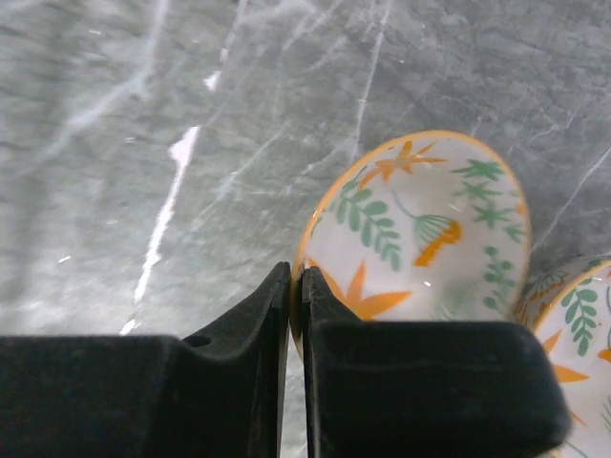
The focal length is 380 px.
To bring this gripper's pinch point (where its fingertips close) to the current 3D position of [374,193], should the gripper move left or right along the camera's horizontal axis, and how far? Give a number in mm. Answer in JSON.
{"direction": "right", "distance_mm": 33}

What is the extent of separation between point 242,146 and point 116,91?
6.7 cm

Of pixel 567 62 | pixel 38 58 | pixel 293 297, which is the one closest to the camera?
pixel 293 297

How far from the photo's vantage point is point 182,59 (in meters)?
0.186

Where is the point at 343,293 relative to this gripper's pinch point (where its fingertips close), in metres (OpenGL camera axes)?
(0.018, -0.016, -0.032)

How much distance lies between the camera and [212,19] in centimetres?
18.4

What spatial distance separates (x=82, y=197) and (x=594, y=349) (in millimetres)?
308

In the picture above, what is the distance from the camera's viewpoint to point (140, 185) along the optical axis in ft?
0.641

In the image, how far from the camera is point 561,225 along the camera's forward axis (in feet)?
0.744

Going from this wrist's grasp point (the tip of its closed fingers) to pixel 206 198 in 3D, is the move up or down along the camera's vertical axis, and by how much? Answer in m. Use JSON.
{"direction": "up", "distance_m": 0.031}

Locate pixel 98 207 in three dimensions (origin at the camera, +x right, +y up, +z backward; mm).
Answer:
(-112, 10, -195)

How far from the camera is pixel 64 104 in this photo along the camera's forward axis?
18.3 cm

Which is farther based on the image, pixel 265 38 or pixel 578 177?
pixel 578 177

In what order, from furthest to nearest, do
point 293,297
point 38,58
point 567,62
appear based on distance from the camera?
point 567,62
point 38,58
point 293,297

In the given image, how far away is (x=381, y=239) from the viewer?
192 millimetres

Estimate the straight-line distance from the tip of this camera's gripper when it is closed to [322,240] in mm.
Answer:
27

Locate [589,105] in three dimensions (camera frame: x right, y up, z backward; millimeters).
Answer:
(160, 70, -215)

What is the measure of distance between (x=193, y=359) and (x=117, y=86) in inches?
7.56

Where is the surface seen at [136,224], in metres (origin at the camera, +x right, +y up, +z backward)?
(-0.094, 0.001, -0.199)

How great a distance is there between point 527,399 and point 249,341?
53mm

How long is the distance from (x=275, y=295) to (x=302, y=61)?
0.446 feet

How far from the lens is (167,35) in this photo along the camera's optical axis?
183mm

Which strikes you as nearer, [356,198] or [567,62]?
[356,198]

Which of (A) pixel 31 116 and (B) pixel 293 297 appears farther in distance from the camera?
(A) pixel 31 116

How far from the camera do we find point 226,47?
0.187 m

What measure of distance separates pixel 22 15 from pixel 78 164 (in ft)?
0.232

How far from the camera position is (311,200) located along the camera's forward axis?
0.207m
